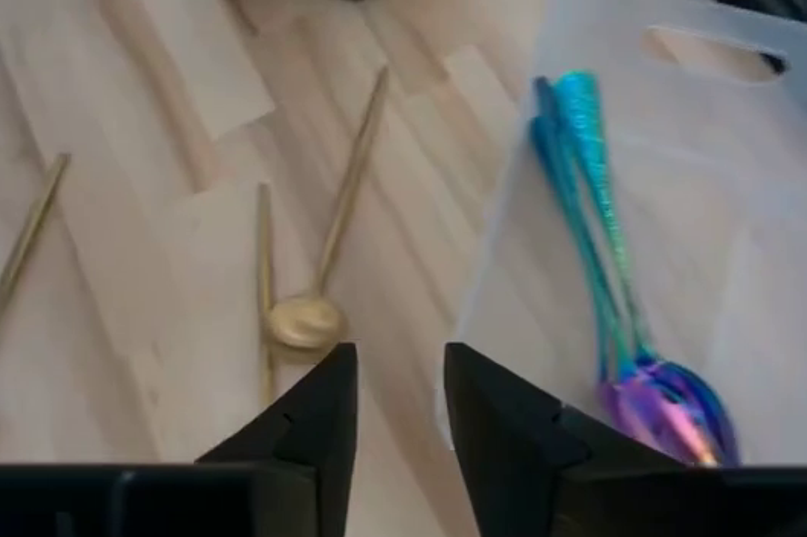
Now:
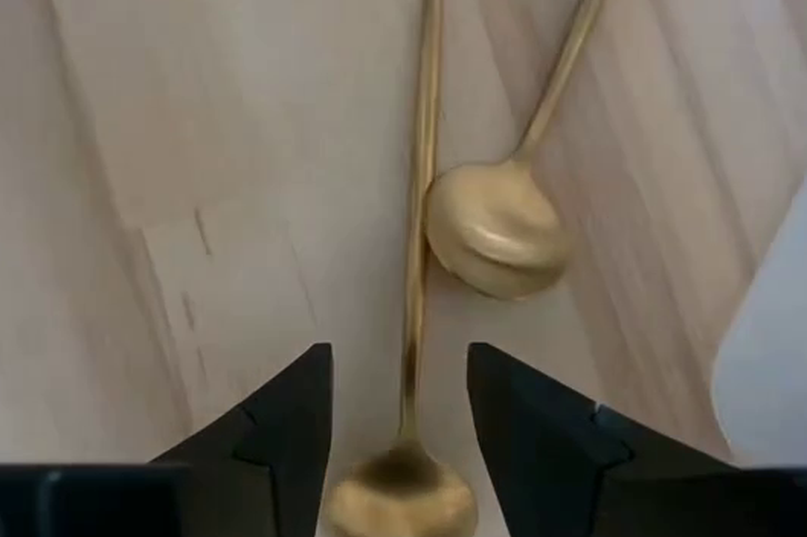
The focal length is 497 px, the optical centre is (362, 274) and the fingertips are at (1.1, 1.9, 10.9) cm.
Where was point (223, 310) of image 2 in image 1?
[172, 395]
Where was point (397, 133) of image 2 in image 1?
[251, 290]
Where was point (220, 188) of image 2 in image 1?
[166, 329]
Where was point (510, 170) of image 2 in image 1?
[312, 295]
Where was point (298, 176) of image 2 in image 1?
[204, 318]
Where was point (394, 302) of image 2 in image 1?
[256, 384]
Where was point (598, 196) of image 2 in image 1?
[364, 302]
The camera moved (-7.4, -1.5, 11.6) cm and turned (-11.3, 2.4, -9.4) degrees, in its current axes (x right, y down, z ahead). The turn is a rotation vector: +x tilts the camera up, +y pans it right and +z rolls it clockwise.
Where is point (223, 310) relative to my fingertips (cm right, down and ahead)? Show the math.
Same point in image 1: (172, 395)
Lens distortion: small
Without the rotation = (172, 395) rotated by (11.3, -2.4, 9.4) degrees = (143, 262)
Disparity in x = 143 - 223 = -80 px
Pixels from centre = 143 - 362 = -219 px
Depth = (focal length * move right - pixels from centre * move ahead) / disparity = (497 * (-7.4) - (-219) * 11.6) / (-80) = (-3677.8 - (-2540.4)) / (-80) = -1137.4 / (-80) = 14.2 cm
Right of the camera = (x - centre x) * depth / focal length = (223 - 362) * 14.2 / 497 = -4.0 cm
Down from the camera = (y - centre y) * depth / focal length = (310 - 274) * 14.2 / 497 = 1.0 cm
From the fingertips = (right, down, depth) - fingertips = (-4.0, 1.0, 14.2) - (1.1, 1.9, 10.9) = (-5.1, -0.9, 3.3) cm
Would the fingertips close on that exact spot? no
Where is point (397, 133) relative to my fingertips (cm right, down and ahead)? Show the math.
Same point in image 1: (251, 290)
Lens distortion: small
Without the rotation = (251, 290) rotated by (11.3, -2.4, 9.4) degrees = (234, 171)
Disparity in x = 234 - 397 = -163 px
Pixels from centre = 234 - 362 = -128 px
Depth = (focal length * move right - pixels from centre * move ahead) / disparity = (497 * (-7.4) - (-128) * 11.6) / (-163) = (-3677.8 - (-1484.8)) / (-163) = -2193 / (-163) = 13.5 cm
Right of the camera = (x - centre x) * depth / focal length = (397 - 362) * 13.5 / 497 = 1.0 cm
Down from the camera = (y - centre y) * depth / focal length = (133 - 274) * 13.5 / 497 = -3.8 cm
From the fingertips = (right, down, depth) - fingertips = (1.0, -3.8, 13.5) - (1.1, 1.9, 10.9) = (-0.1, -5.7, 2.6) cm
Would the fingertips close on that exact spot? no
